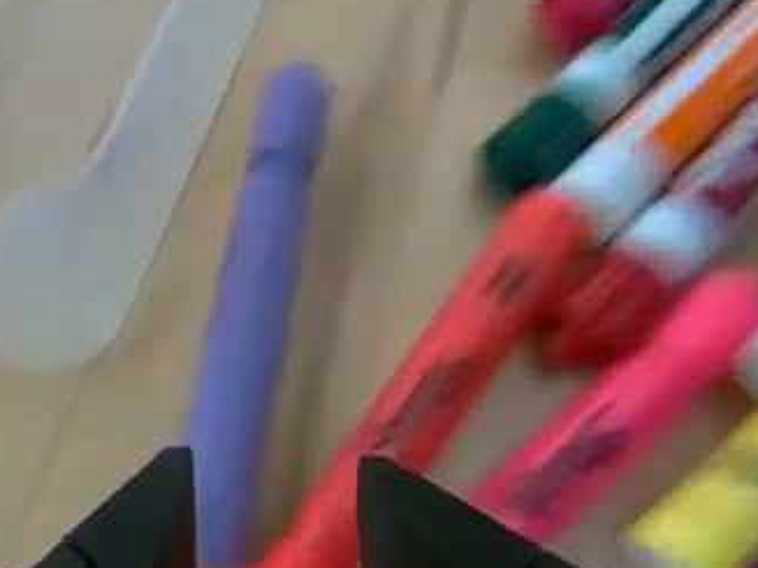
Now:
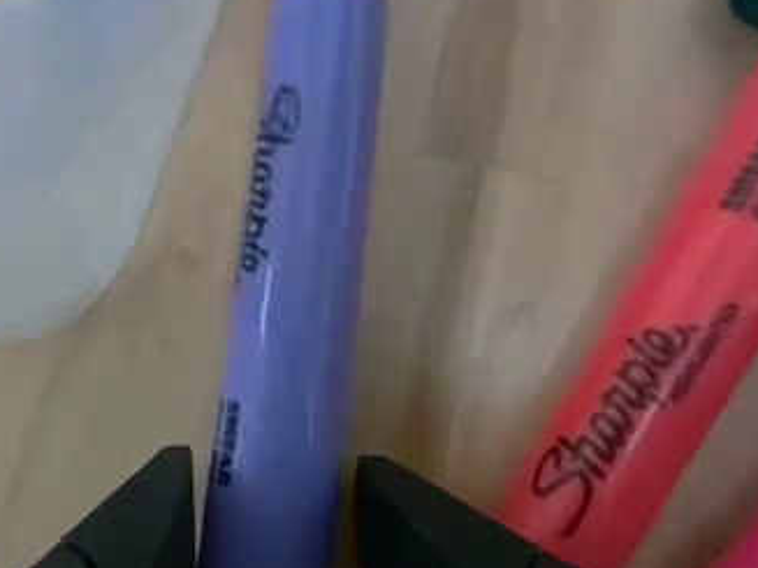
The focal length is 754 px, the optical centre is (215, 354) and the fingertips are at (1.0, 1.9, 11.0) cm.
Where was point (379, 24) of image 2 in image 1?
[301, 203]
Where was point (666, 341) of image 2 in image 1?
[446, 367]
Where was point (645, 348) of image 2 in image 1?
[433, 371]
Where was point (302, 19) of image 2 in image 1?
[255, 201]
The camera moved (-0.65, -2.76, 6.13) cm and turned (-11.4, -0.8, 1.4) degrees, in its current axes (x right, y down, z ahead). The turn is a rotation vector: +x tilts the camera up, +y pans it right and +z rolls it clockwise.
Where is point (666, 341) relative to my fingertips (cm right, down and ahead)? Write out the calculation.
In image 1: (446, 367)
Lens distortion: small
Without the rotation = (446, 367) rotated by (11.4, 0.8, -1.4) degrees = (460, 209)
Disparity in x = 460 - 666 = -206 px
Pixels from centre = 460 - 215 = 245 px
Depth = (focal length · move right - pixels from centre · move ahead) / disparity = (754 · (-0.65) - 245 · 6.13) / (-206) = (-490.1 - 1501.85) / (-206) = -1991.95 / (-206) = 9.7 cm
Right of the camera = (x - centre x) · depth / focal length = (666 - 215) · 9.7 / 754 = 5.8 cm
Down from the camera = (y - centre y) · depth / focal length = (341 - 354) · 9.7 / 754 = -0.2 cm
From the fingertips = (right, down, depth) - fingertips = (5.8, -0.2, 9.7) - (1.0, 1.9, 11.0) = (4.8, -2.1, -1.3) cm
Between the fingers? no
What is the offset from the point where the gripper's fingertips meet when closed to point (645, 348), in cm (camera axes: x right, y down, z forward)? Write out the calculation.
In image 1: (433, 371)
Lens distortion: small
Without the rotation = (433, 371) rotated by (11.4, 0.8, -1.4) degrees = (447, 214)
Disparity in x = 447 - 645 = -198 px
Pixels from centre = 447 - 215 = 232 px
Depth = (focal length · move right - pixels from centre · move ahead) / disparity = (754 · (-0.65) - 232 · 6.13) / (-198) = (-490.1 - 1422.16) / (-198) = -1912.26 / (-198) = 9.7 cm
Right of the camera = (x - centre x) · depth / focal length = (645 - 215) · 9.7 / 754 = 5.5 cm
Down from the camera = (y - centre y) · depth / focal length = (348 - 354) · 9.7 / 754 = -0.1 cm
From the fingertips = (right, down, depth) - fingertips = (5.5, -0.1, 9.7) - (1.0, 1.9, 11.0) = (4.5, -2.0, -1.3) cm
Between the fingers? no
